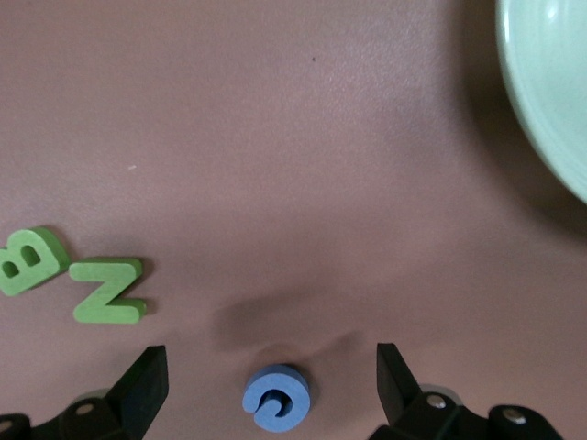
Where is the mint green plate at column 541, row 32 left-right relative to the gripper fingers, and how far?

right: 4.4 inches

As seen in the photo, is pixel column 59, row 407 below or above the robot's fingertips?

below

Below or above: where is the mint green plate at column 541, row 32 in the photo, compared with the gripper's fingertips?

above

